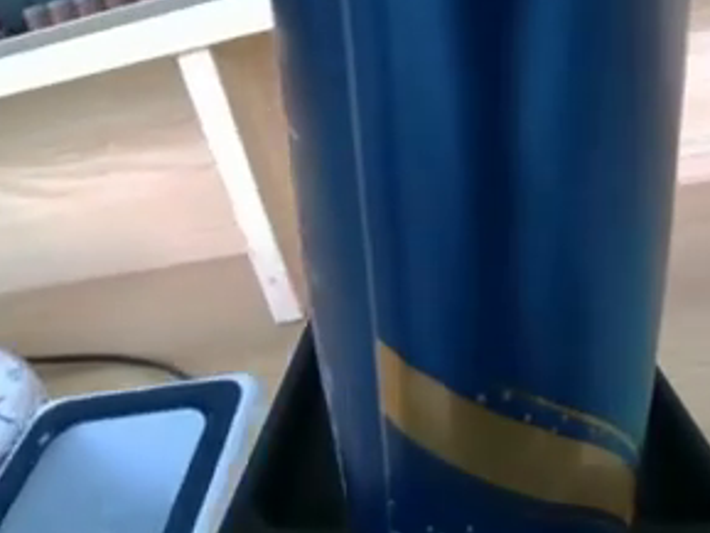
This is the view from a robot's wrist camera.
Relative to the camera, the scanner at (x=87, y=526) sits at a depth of 20 centimetres.
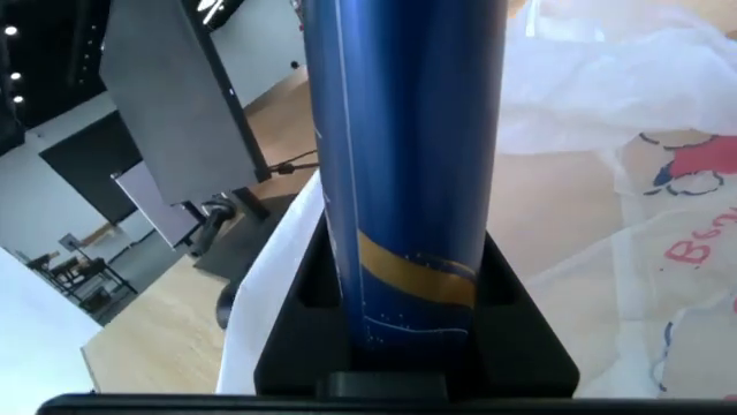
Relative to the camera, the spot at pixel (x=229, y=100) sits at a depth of 38 centimetres.
